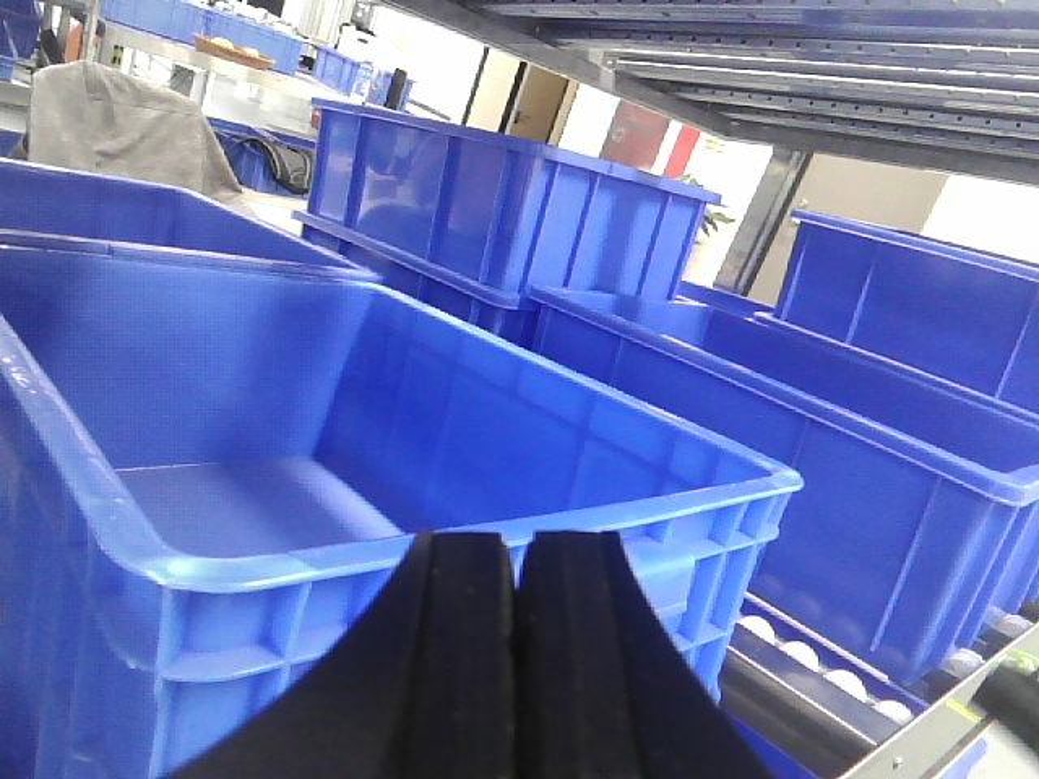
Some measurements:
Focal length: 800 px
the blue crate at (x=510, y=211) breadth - 0.153 metres
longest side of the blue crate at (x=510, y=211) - 0.481 metres
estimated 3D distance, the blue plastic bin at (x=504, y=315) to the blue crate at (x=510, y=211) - 0.107 metres
